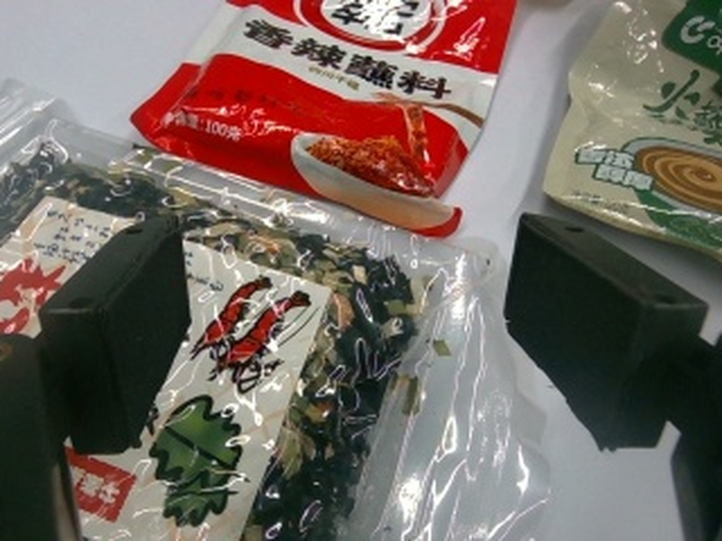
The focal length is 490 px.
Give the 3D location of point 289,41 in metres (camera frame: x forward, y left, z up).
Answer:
(0.257, 0.038, 0.122)

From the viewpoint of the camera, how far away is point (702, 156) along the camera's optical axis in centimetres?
23.9

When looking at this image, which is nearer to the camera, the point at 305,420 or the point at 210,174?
the point at 305,420

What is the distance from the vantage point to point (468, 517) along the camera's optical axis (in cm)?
15.0

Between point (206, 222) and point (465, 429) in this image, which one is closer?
point (465, 429)

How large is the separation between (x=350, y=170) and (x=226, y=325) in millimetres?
84

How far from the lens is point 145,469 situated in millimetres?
138

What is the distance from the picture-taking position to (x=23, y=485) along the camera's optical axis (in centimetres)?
4.8

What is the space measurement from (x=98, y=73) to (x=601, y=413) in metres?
0.262

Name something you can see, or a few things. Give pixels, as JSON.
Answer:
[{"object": "clear seaweed packet", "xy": [292, 373]}]

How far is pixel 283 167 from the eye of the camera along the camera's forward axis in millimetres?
208

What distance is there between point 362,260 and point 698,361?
0.126 meters

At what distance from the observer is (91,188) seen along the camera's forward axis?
0.620 feet

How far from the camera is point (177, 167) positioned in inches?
7.90

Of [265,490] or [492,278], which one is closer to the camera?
[265,490]

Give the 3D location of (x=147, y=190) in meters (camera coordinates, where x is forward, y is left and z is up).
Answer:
(0.193, 0.087, 0.033)

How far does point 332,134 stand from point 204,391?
11.8 centimetres

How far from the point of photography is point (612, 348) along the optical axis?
8.4cm
